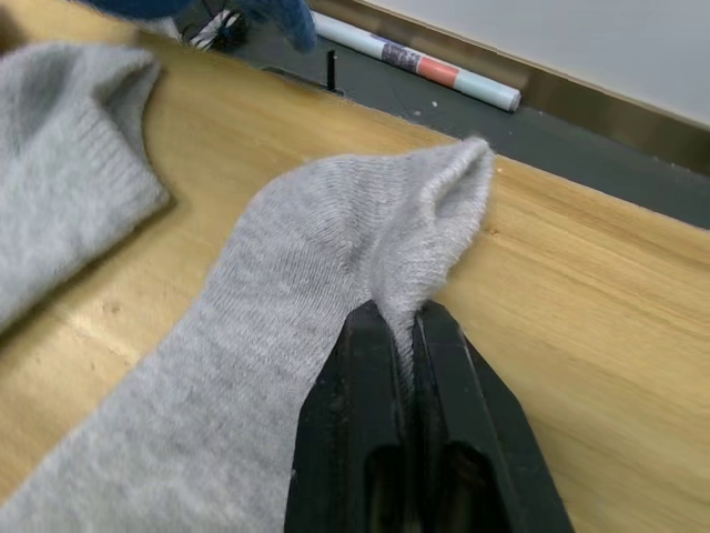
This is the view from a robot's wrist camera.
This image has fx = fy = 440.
Need depth of the grey sock near 277,334 from the camera. A rough figure will do.
Answer: 10 centimeters.
distance from camera to pixel 270,402? A rough figure will do.
Answer: 10 centimeters.
What's the camera's distance to pixel 544,254? A rough figure will do.
Answer: 12 centimeters.
Pixel 340,170 vs pixel 523,438, which is nearer the lens?
Answer: Pixel 523,438.
I want to know how far pixel 564,295 is from the camera. A rough figure will do.
Answer: 11 centimeters.
